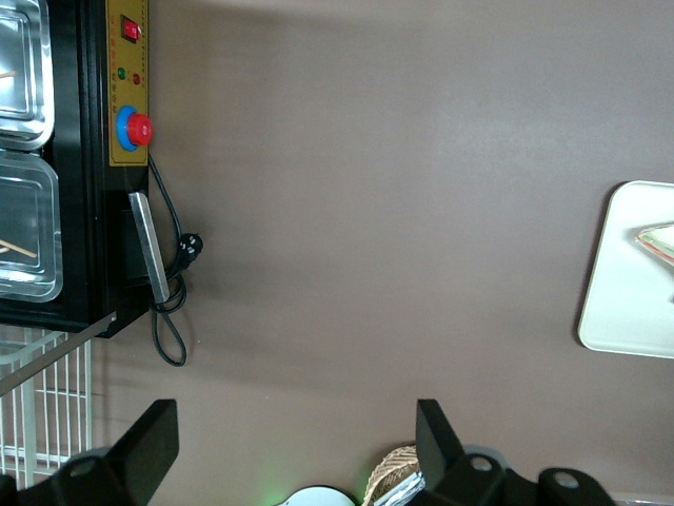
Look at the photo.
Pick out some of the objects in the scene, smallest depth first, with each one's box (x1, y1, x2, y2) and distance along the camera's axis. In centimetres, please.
black machine: [0, 400, 615, 506]; 10.4 cm
black machine: [0, 0, 152, 336]; 47.0 cm
clear plastic tray: [0, 151, 62, 303]; 49.4 cm
white tray: [578, 181, 674, 358]; 59.9 cm
wicker basket: [362, 446, 419, 506]; 64.0 cm
white wire basket: [0, 327, 92, 489]; 70.2 cm

